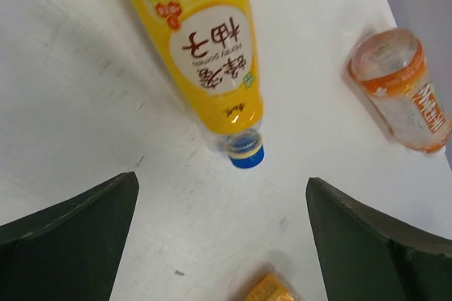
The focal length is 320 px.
A speaker who always confuses left and right asks for 'the left one' of the bottle near (x=388, y=67) and the blue cap near (x=244, y=148) in this picture. Which do they actually want, the blue cap near (x=244, y=148) or the bottle near (x=388, y=67)?
Answer:
the bottle
A cursor meant for the bottle near (x=388, y=67) was placed on the blue cap near (x=244, y=148) by mistake. Which direction, as seen in this photo, corrects it: right or left?
Answer:
right
Reading the image from its top edge downward, does the bottle near (x=388, y=67) come before the blue cap near (x=244, y=148)?
Answer:
yes
